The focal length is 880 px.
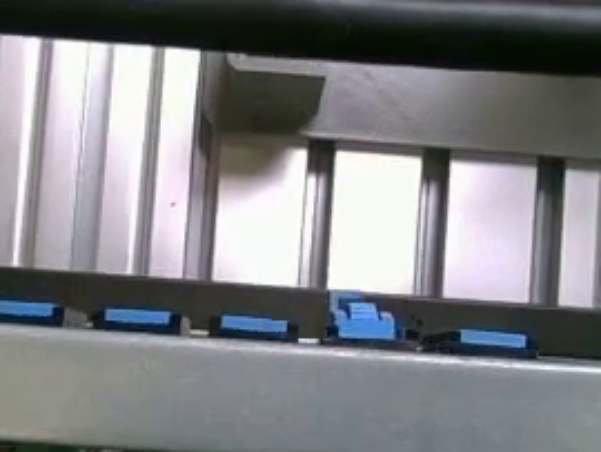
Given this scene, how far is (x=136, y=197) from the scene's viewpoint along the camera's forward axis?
0.982 ft

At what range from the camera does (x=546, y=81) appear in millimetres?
307

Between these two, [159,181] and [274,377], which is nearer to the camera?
[274,377]

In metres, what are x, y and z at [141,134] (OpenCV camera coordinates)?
(-0.055, -0.031, 0.303)

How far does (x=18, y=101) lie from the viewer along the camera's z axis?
0.302 metres

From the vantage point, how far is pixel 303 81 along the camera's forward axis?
27.5 centimetres

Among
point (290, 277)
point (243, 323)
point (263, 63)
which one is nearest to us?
point (243, 323)

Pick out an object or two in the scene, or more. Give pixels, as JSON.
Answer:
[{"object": "black cable", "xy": [237, 16]}]

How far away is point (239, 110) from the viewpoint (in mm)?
297

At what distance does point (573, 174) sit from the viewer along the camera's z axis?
0.310 metres

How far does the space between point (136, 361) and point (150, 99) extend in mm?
192

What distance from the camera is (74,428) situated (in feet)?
0.405

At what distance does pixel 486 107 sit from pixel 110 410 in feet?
0.700

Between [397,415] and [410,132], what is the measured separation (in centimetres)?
18.8

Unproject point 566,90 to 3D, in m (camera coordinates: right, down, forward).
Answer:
(0.089, -0.045, 0.308)

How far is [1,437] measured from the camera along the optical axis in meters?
0.123

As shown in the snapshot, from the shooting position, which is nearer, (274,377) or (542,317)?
(274,377)

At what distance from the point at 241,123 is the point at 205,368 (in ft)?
0.606
